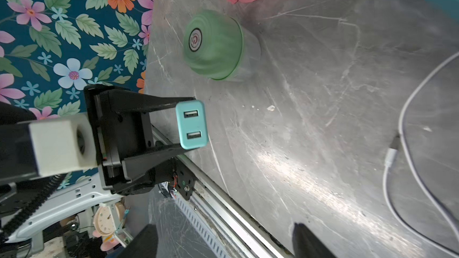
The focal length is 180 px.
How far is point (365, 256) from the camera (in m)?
0.22
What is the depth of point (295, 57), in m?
0.27
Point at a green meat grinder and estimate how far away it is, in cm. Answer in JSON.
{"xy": [213, 44], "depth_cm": 23.8}
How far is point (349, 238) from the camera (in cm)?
23.5
